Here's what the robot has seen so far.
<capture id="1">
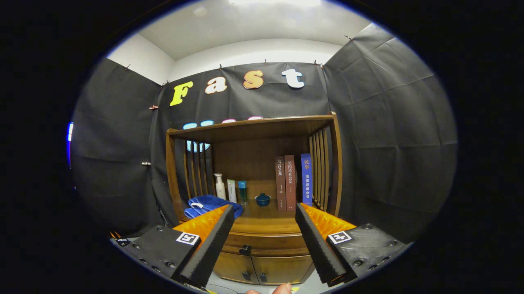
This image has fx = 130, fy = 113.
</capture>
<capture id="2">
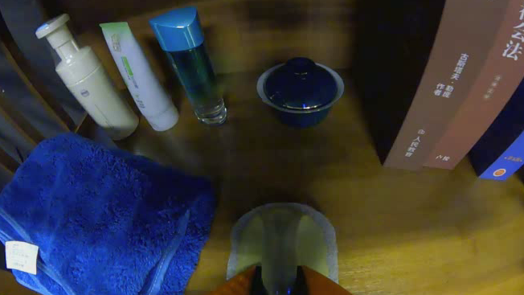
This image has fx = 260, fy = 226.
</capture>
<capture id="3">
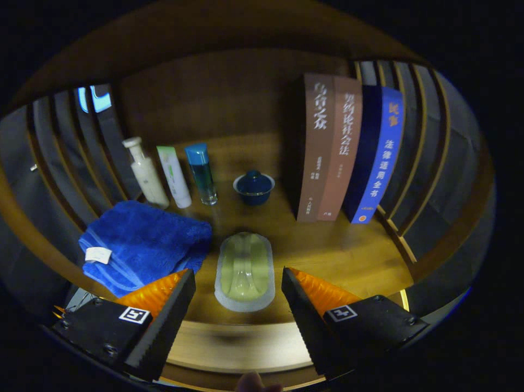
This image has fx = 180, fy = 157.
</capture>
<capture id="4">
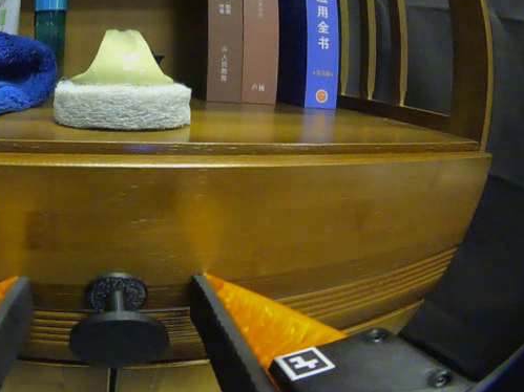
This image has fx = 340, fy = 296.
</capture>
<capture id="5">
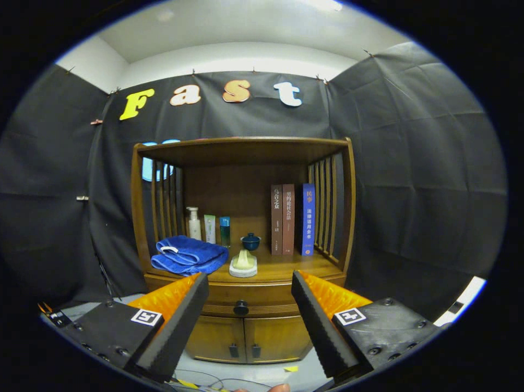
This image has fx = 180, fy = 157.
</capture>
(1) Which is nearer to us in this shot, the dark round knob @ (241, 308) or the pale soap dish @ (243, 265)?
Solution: The dark round knob.
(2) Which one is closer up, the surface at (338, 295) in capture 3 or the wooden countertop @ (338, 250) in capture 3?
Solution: The surface at (338, 295) in capture 3.
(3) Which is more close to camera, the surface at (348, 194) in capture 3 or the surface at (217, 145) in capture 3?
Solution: The surface at (348, 194) in capture 3.
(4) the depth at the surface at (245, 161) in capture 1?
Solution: Roughly 69.0 cm.
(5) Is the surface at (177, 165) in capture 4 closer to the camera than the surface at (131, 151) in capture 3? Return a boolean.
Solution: True
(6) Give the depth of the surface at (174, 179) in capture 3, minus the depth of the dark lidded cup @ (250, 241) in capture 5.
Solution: -30.8 cm.
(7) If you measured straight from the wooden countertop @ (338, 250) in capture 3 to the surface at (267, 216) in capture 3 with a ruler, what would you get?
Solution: Roughly 14.2 cm.
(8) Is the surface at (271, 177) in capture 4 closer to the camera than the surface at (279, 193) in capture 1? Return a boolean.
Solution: True
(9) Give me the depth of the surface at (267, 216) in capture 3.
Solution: Roughly 31.7 cm.
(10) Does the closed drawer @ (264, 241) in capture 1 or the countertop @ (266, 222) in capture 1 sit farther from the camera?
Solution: The countertop.
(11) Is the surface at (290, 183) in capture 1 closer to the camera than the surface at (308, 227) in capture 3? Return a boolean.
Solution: False
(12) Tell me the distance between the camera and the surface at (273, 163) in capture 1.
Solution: Roughly 67.3 cm.
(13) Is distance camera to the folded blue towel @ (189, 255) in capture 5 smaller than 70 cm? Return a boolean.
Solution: True
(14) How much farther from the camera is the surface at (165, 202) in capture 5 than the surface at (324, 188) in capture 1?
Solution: 10.9 cm.
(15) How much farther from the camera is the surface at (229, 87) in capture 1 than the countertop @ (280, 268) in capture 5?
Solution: 57.6 cm.
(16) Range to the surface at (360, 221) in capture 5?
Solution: Roughly 92.1 cm.
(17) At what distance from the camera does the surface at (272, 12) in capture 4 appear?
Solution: Roughly 30.2 cm.
